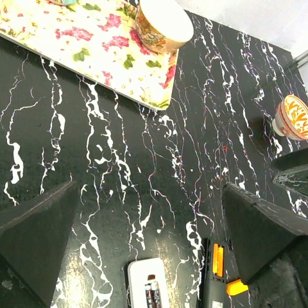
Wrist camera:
**For alignment with the floral tray at 93,45, what lateral step should the arm take (centimeters)?**
Left: 9.9 centimetres.

**Is the gripper going to be short of the floral tray at 93,45 even after moving 10 centimetres in the direction it points? (yes/no)**
Yes.

